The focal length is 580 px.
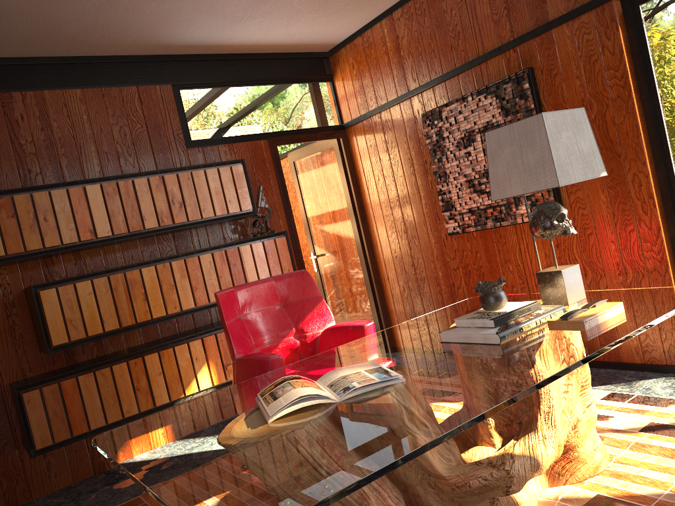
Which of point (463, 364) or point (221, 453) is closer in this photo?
point (221, 453)

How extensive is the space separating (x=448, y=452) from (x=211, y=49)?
3.29 metres

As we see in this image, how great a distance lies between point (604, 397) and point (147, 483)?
7.80 feet

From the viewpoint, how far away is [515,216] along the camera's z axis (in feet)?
11.8

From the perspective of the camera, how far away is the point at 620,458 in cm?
228

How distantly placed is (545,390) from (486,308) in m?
0.35

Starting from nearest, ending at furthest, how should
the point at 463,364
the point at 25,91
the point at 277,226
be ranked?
the point at 463,364
the point at 25,91
the point at 277,226

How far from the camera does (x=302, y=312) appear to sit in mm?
3136

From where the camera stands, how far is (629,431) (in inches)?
98.4

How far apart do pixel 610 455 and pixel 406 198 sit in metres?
2.51

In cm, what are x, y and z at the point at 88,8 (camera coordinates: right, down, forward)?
(-133, -131, 313)

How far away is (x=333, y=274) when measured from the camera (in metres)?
5.25

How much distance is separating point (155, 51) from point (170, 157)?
0.71m

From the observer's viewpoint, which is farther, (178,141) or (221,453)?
(178,141)

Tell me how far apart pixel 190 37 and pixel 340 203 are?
71.8 inches

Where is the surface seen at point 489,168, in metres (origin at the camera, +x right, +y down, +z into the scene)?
(0.60, -0.34, 2.33)

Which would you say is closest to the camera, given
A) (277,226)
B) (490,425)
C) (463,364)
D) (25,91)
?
(463,364)

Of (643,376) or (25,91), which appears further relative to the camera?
(25,91)

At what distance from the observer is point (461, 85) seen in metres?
3.79

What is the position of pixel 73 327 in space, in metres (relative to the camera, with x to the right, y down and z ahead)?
(-1.49, 0.42, 3.29)

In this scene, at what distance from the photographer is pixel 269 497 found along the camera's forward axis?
3.79 ft

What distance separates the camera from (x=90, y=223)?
3.39 metres

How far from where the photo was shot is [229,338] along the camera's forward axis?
2805mm
